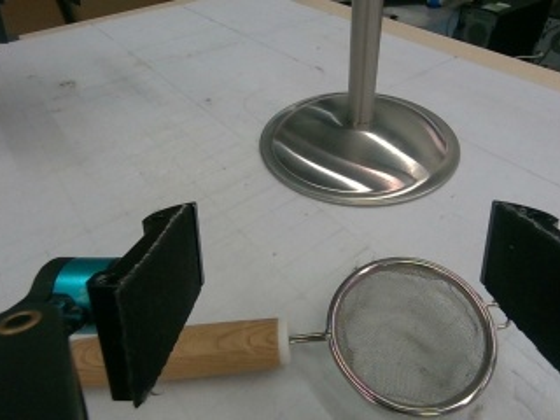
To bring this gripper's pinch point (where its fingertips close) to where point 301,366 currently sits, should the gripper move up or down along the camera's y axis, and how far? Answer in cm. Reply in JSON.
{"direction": "down", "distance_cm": 6.1}

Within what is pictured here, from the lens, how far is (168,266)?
0.081m

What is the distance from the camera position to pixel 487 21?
4.386ft

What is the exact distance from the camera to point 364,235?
0.216 meters

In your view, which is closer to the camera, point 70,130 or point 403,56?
point 70,130

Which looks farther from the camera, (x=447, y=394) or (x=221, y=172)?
(x=221, y=172)

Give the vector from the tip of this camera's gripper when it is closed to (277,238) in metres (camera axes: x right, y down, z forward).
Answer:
(-0.017, 0.010, 0.109)

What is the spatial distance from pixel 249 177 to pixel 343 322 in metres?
0.125

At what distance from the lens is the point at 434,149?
0.262 m

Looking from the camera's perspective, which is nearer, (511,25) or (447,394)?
(447,394)

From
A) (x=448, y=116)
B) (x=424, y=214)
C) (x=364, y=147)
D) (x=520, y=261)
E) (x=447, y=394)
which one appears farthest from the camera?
(x=448, y=116)

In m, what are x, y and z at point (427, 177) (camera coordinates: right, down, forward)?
(0.096, -0.021, 0.242)

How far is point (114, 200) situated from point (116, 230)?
0.095ft

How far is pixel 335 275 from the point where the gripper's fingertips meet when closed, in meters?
0.091

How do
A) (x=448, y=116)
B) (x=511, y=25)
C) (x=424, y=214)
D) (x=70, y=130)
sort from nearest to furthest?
(x=424, y=214), (x=448, y=116), (x=70, y=130), (x=511, y=25)

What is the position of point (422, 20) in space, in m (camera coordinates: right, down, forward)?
(0.880, -1.172, 2.283)

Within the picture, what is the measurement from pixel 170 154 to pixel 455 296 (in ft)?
0.714

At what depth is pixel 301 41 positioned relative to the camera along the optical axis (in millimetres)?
444

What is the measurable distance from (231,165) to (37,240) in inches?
5.04

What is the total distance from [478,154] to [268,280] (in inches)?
7.01

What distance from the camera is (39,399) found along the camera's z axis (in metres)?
0.045

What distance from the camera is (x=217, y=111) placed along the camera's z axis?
1.096 ft

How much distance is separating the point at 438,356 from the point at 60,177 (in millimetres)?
270

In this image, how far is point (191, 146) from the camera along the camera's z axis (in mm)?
297

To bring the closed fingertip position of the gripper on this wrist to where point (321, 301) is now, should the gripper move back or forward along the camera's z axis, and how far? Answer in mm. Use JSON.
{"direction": "forward", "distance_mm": 75}

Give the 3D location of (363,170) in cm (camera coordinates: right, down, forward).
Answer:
(5.5, -2.6, 24.7)

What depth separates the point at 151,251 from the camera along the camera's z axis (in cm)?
7.4
